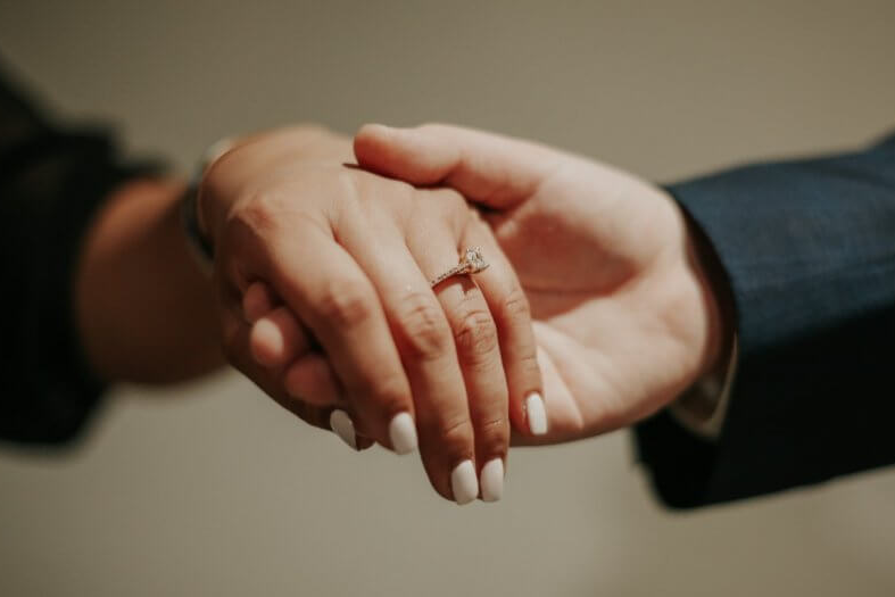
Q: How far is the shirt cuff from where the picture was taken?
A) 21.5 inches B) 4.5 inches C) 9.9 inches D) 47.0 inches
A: C)
